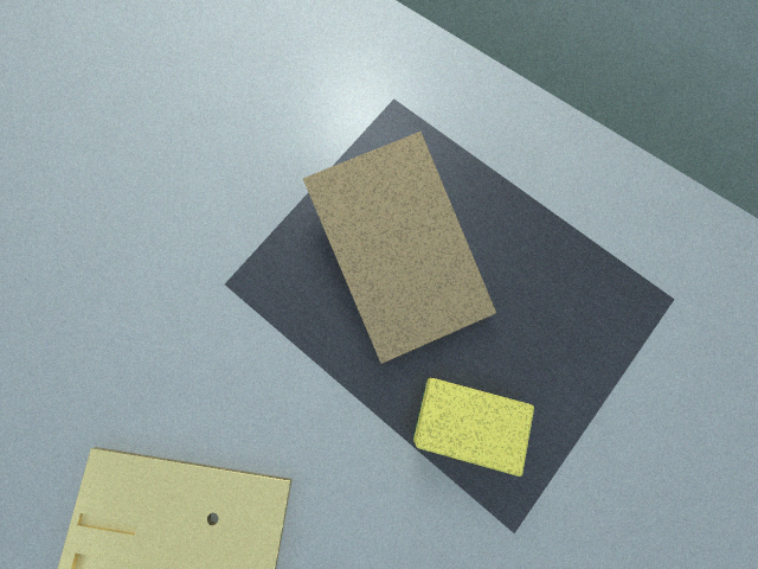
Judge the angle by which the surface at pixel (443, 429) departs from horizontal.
0°
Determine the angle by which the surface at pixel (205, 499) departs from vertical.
90°
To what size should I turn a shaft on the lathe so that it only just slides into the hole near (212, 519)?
1.1 cm
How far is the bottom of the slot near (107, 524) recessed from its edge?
0.4 cm
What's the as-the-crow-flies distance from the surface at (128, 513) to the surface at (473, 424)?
33.3 cm
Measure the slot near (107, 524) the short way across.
1.1 cm
